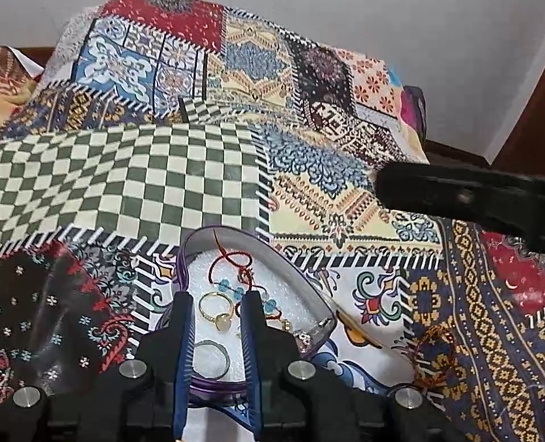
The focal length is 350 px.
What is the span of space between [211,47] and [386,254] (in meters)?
0.52

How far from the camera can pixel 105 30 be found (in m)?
0.46

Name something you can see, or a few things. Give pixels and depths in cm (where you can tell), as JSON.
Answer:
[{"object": "silver ring", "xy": [210, 353]}, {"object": "gold ring", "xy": [217, 307]}, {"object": "heart-shaped box", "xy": [304, 281], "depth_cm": 20.8}, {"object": "red cord bracelet", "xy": [429, 355]}]

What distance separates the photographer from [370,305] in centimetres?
25.9

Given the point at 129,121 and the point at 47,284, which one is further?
the point at 129,121

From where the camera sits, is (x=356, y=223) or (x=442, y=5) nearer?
(x=356, y=223)

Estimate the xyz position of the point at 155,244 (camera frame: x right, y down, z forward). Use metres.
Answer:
(-0.078, 0.016, 0.225)

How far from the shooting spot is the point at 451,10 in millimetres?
1310

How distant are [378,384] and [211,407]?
114 mm

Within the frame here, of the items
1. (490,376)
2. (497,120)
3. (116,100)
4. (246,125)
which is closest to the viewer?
(490,376)

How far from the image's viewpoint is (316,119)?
1.987ft

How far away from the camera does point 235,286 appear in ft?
0.66

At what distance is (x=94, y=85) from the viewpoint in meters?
0.40

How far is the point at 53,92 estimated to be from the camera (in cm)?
37.0

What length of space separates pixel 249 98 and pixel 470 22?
1.56 metres

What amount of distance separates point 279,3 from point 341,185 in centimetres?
127.2

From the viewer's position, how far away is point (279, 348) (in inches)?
3.55

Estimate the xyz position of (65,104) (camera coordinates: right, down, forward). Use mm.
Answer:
(-262, -153, 375)
